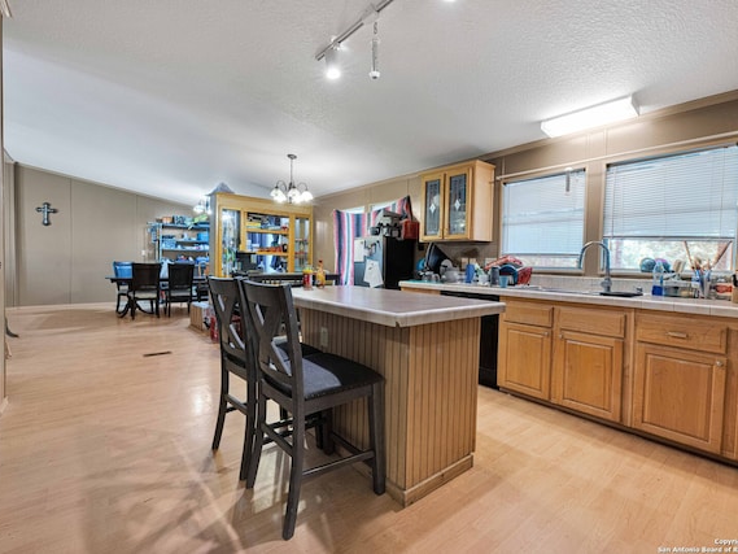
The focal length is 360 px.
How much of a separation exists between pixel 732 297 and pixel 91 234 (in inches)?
393

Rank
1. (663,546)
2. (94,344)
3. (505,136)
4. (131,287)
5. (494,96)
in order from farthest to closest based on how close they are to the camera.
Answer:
(131,287), (94,344), (505,136), (494,96), (663,546)

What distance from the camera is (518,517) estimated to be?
5.05ft

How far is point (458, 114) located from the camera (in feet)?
10.0

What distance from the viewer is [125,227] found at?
26.8ft

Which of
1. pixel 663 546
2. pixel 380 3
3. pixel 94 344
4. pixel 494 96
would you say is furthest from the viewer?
pixel 94 344

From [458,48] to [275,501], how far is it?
2.59 metres

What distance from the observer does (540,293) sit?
8.78ft

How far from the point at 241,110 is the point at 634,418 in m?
3.89

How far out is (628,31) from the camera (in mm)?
1930

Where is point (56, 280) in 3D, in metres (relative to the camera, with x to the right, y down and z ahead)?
(-6.57, 0.08, 7.34)

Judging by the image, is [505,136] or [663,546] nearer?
[663,546]

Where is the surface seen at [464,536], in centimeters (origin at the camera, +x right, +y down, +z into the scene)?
(37, 100, 141)

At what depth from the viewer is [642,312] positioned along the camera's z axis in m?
2.24

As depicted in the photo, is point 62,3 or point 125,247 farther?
point 125,247

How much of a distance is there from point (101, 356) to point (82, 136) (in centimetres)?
324

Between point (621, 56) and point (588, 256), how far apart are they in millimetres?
1558

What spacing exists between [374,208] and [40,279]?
281 inches

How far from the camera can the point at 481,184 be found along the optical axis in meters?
3.70

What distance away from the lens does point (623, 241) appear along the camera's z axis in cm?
299

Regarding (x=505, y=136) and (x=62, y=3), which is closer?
(x=62, y=3)

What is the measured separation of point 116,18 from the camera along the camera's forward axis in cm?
221

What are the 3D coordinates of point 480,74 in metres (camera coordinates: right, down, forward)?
(0.73, -1.34, 2.44)
